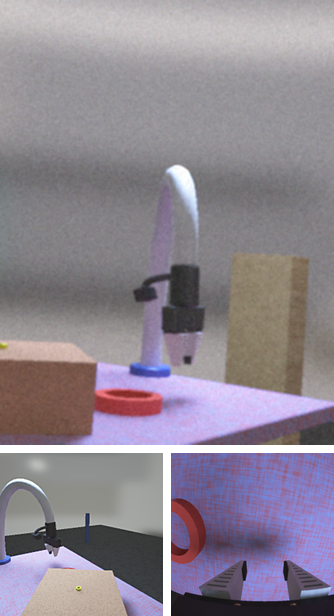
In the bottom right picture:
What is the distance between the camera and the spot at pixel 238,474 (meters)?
0.149 m
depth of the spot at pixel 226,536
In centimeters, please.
18.4 cm
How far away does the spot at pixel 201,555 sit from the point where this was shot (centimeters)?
20.3 cm
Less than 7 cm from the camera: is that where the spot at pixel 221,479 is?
no
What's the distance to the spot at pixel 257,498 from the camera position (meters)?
0.158 m
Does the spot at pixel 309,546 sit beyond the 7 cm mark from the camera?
yes
